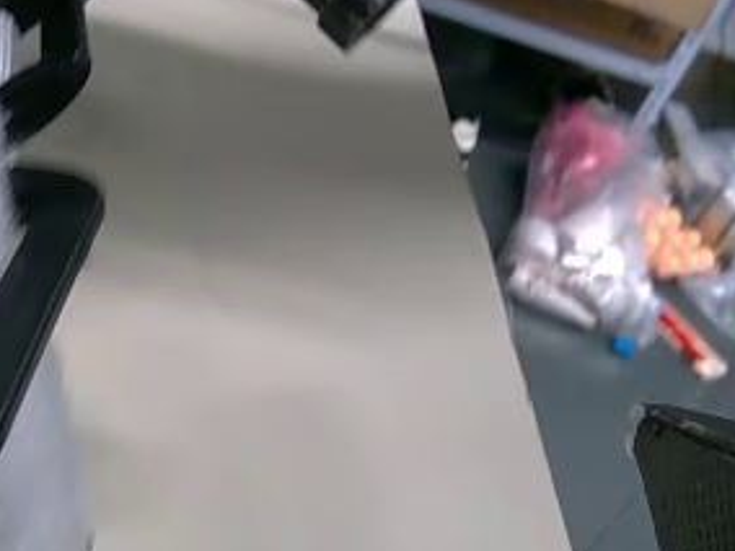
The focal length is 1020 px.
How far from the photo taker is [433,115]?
0.253 m

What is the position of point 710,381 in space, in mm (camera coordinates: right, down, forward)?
(456, 144, 1421)

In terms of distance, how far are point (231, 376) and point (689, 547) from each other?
86 millimetres

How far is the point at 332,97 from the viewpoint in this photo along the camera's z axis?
240mm

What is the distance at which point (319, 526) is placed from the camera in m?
0.149

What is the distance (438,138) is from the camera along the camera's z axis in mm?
246

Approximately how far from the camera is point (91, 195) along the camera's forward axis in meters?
0.094

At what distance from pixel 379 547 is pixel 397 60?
148mm

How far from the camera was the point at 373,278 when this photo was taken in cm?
19.9

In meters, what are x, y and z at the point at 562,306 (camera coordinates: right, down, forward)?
(0.255, 0.043, 1.388)

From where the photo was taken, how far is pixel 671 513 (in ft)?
0.336

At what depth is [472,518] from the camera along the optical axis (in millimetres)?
161

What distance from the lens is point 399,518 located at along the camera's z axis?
155 millimetres

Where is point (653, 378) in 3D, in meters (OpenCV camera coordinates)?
(0.370, 0.137, 1.377)
